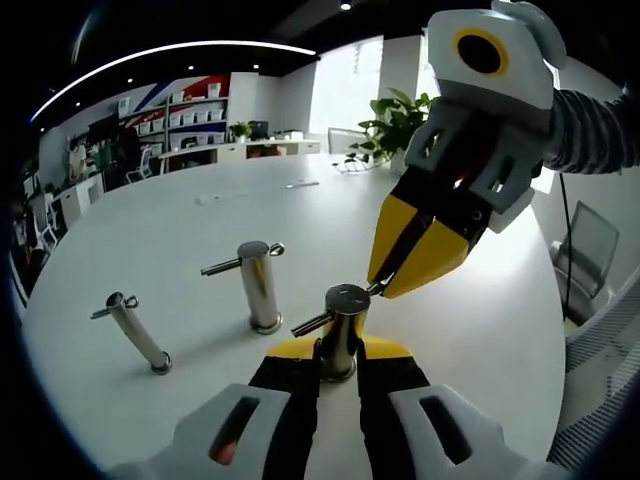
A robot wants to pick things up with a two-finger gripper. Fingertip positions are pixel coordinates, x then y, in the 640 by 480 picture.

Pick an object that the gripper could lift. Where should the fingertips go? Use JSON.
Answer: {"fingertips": [[210, 288], [301, 291]]}

